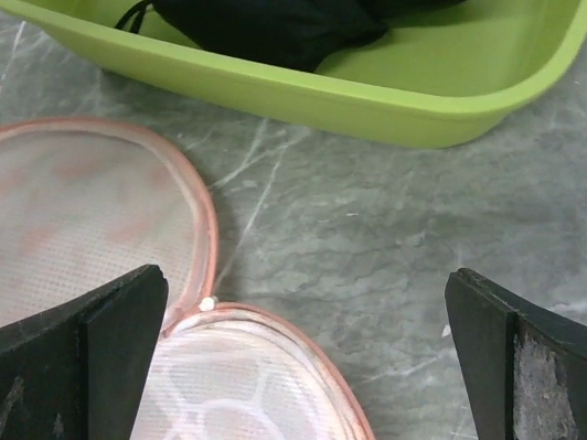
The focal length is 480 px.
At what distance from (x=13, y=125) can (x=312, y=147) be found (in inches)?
7.91

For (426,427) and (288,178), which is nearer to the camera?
(426,427)

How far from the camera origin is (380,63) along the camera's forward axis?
313 millimetres

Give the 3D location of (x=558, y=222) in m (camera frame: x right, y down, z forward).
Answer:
(0.150, 0.001, 0.261)

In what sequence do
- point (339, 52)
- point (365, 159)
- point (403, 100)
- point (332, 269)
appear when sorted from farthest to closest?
point (339, 52) → point (365, 159) → point (332, 269) → point (403, 100)

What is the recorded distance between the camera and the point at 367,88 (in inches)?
8.56

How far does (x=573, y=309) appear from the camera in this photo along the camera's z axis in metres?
0.24

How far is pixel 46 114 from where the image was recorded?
34.6cm

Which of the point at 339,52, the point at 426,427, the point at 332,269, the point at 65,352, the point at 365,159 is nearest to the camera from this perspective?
the point at 65,352

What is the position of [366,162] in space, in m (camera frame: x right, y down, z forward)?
(0.046, -0.035, 0.293)

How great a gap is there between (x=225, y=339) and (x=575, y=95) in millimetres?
257

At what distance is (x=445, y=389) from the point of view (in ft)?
0.78

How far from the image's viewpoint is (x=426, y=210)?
0.28 m

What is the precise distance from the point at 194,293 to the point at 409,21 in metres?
0.23

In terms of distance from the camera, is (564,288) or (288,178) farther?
(288,178)

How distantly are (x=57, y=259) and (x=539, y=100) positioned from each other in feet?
0.99

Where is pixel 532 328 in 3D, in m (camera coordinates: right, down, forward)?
(0.046, 0.021, 0.088)

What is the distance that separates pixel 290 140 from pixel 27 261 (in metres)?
0.17

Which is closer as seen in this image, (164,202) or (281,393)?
(281,393)

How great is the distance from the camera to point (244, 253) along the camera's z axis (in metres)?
0.28

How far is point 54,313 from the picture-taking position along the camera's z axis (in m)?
0.11

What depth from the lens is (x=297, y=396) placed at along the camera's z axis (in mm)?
223

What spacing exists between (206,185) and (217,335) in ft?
0.34
